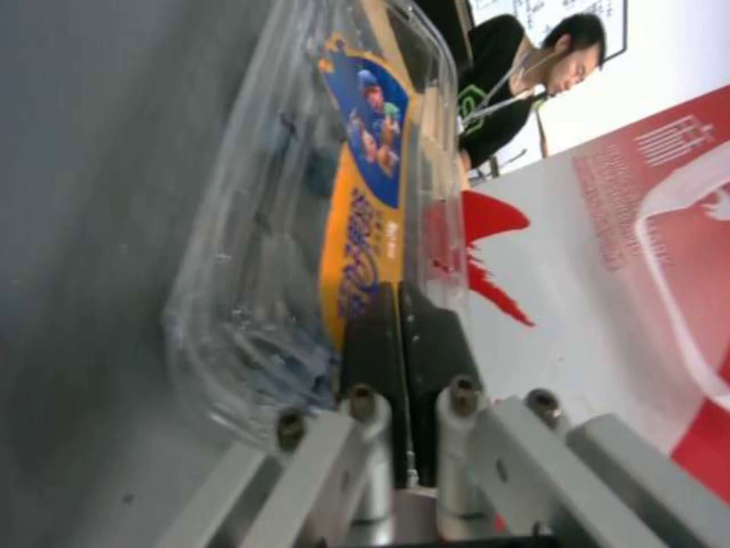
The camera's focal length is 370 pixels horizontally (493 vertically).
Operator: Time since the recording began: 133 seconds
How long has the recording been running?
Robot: The recording has been running for 133 seconds.
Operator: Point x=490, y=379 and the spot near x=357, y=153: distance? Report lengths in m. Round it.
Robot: 0.17
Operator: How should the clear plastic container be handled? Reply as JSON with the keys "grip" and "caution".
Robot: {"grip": "Hold it gently by a rim or edge", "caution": "The thin plastic may bend or crack if squeezed hard"}
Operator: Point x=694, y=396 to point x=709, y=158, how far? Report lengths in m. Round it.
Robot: 0.11
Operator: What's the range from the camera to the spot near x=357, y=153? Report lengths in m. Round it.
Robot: 0.15
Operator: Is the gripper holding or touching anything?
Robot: The dark fingertips are closed together right by the clear plastic container and seem to be touching or pinching its edge, though the view doesn't make this certain.
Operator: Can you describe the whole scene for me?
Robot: A gripper with dark fingertips reaches toward a clear plastic container with an orange and blue label, which is on a grey surface. Beside it is a red and white bag with a pale ribbon-like handle. In the background, a person in a dark top is looking down, near a whiteboard with writing on it.
